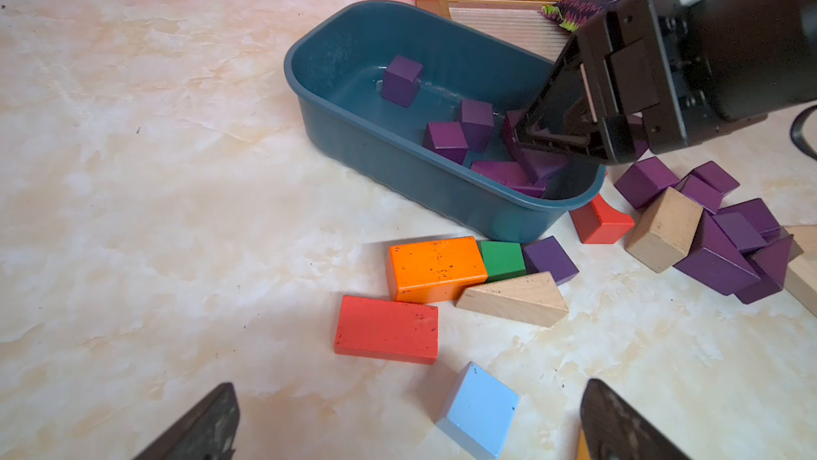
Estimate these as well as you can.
The remaining forward travel before the fingers are even with the light-blue block near (480, 405) is 47 millimetres.
Aligning the claw with the light-blue block near (480, 405) in the gripper's frame takes 37 millimetres right and 73 millimetres down.
From the hand's current position, the green block near (504, 262) is to the right.
The horizontal offset in the image from the tool tip to the orange block near (433, 270) is 17 millimetres right.
In the pointing direction, the distance still to close between the jaws and the orange block near (433, 270) is 107 millimetres.
